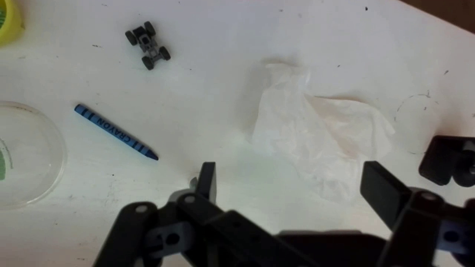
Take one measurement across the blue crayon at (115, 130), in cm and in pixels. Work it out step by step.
True size ≈ 8.6 cm
Opposite edges: (76, 106), (158, 158)
Apparent size = √((158 − 76)² + (158 − 106)²) = 97 px
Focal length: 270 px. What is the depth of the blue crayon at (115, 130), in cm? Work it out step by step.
Depth = focal length × true size / apparent size = 270 × 8.6 / 97 = 23.9 cm
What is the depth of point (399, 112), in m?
0.339
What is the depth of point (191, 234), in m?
0.103
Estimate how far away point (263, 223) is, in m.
0.307
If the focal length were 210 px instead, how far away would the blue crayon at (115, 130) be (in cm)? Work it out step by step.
Depth = focal length × true size / apparent size = 210 × 8.6 / 97 = 18.6 cm
